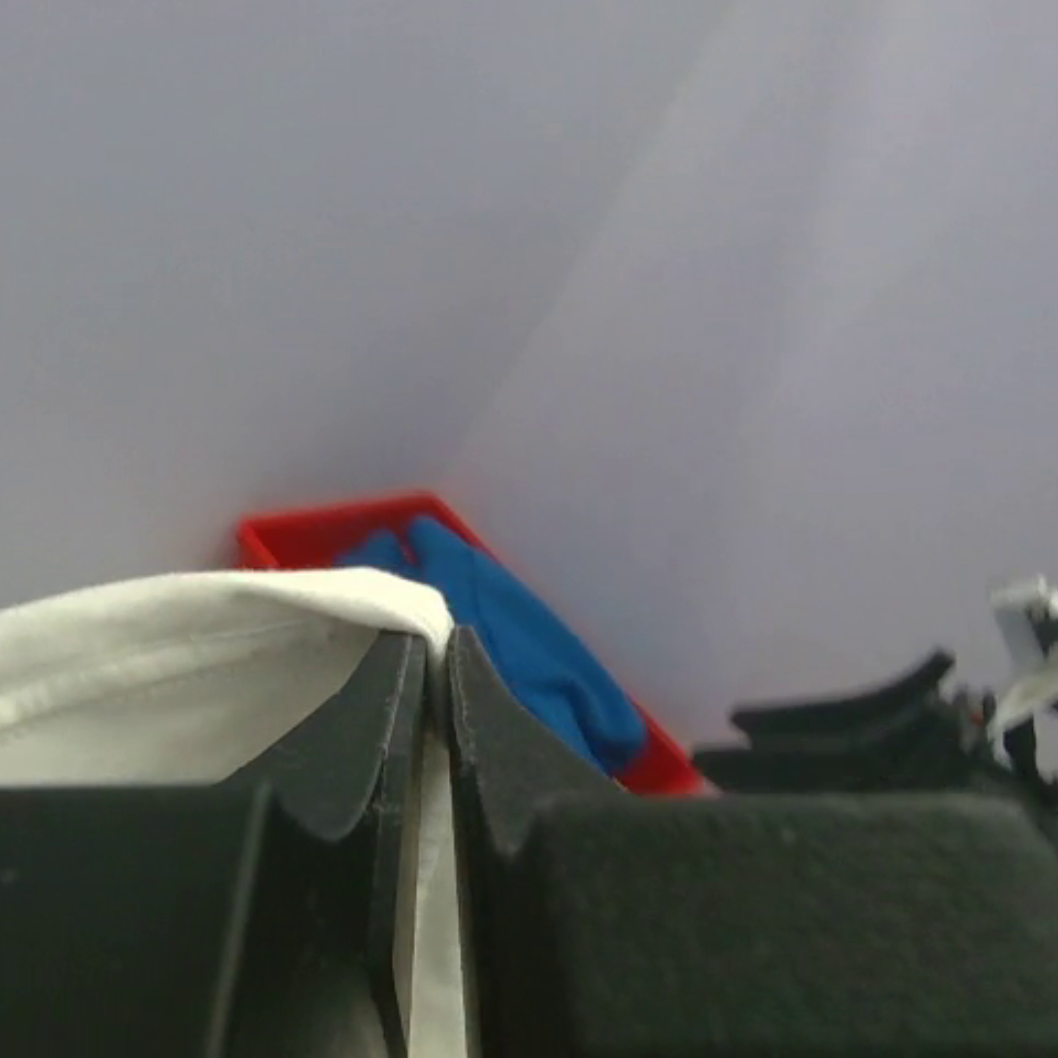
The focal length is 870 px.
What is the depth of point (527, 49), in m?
0.64
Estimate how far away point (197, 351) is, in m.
0.63
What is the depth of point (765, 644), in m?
0.80
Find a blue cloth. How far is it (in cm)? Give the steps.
Location: (541, 660)
Endpoints: (379, 532), (645, 743)
Span in the image = √((645 − 379)² + (743 − 532)²) = 340 px
True span ≈ 35.5 cm
Distance from the camera = focal length × true span ÷ span in the image = 870 × 35.5 ÷ 340 = 90.8 cm
